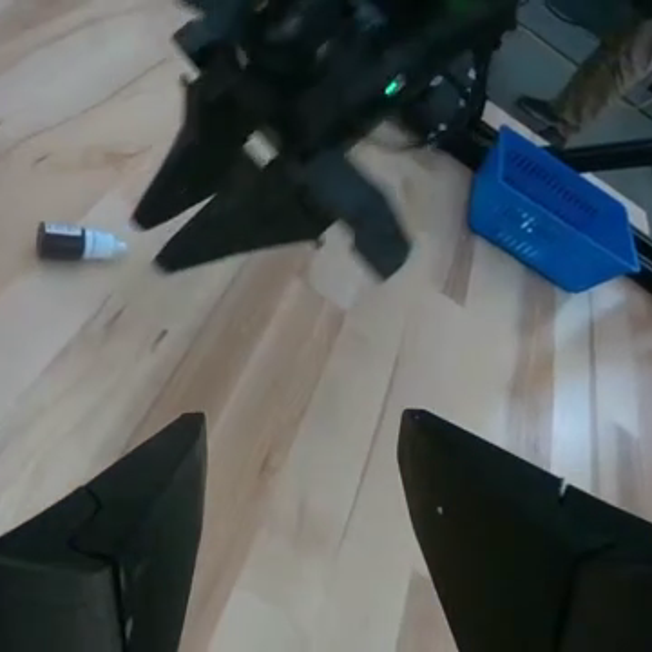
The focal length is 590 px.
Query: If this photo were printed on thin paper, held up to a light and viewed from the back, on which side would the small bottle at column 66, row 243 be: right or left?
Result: right
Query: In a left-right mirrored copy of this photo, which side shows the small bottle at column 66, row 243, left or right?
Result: right
